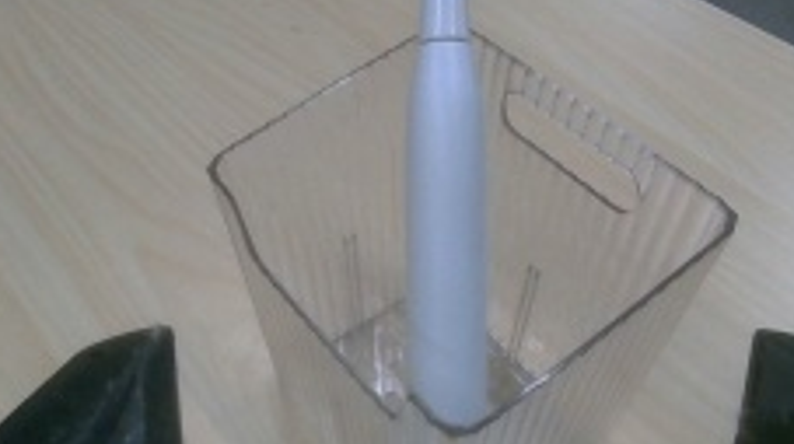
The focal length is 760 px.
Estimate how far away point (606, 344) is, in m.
0.171
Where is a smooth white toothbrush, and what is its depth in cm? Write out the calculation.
Location: (445, 249)
Edge pixels: (409, 164), (486, 163)
Apparent size = √((486 - 409)² + (164 - 163)²) = 77 px
Actual size ≈ 2.2 cm
Distance = focal length × actual size / apparent size = 760 × 2.2 / 77 = 21.7 cm
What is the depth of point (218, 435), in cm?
27.5
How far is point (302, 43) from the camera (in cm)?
41.9
